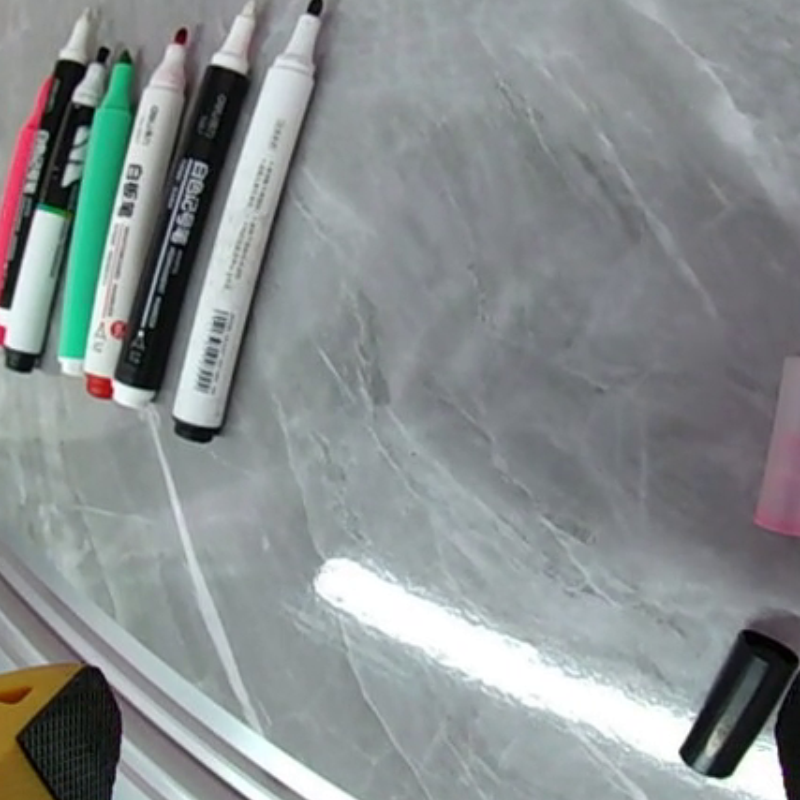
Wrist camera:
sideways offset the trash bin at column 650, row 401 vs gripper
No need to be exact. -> I can't find the trash bin in this picture.
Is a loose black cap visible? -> Yes.
